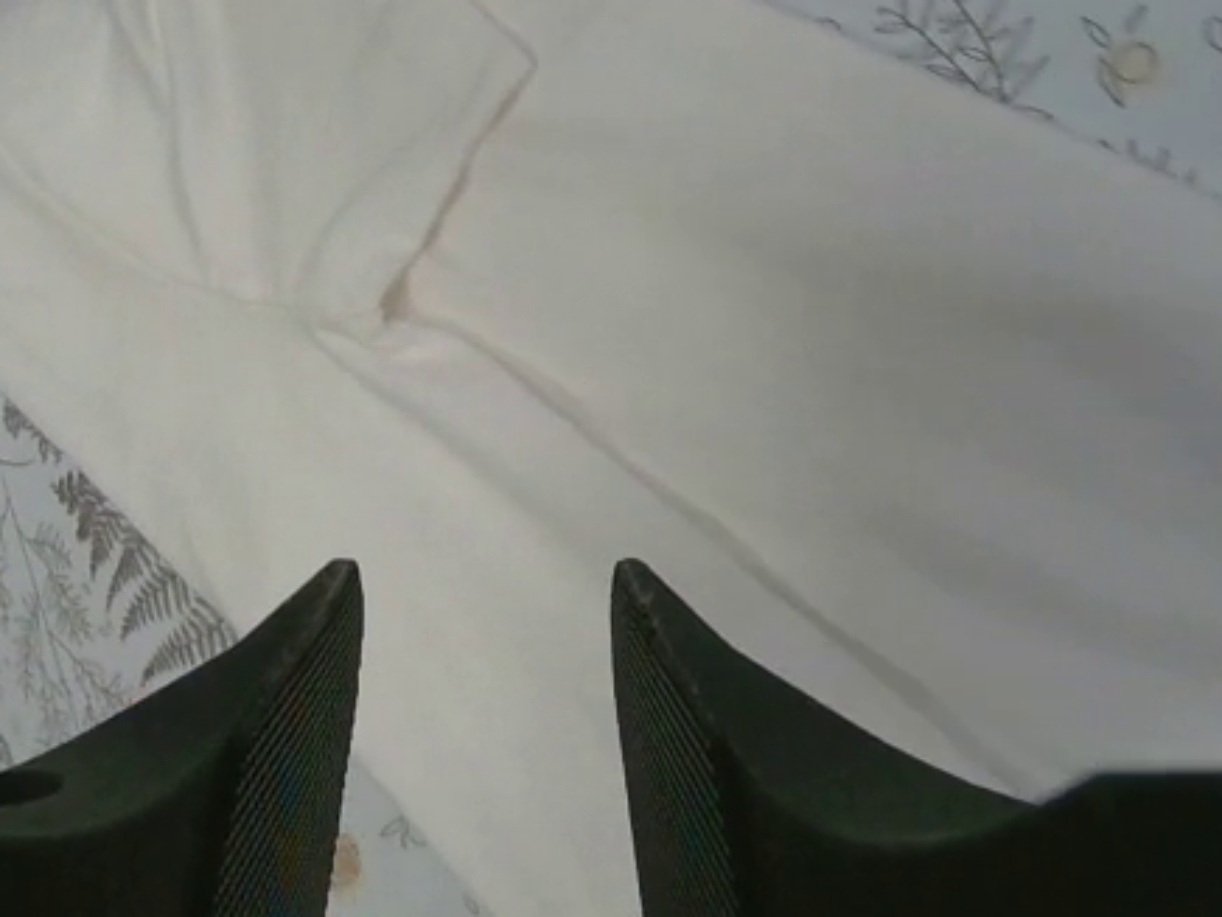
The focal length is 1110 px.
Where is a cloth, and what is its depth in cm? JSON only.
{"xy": [304, 119], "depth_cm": 32.9}
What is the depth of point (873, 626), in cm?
24.0
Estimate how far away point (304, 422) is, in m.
0.331
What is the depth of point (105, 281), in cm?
38.1
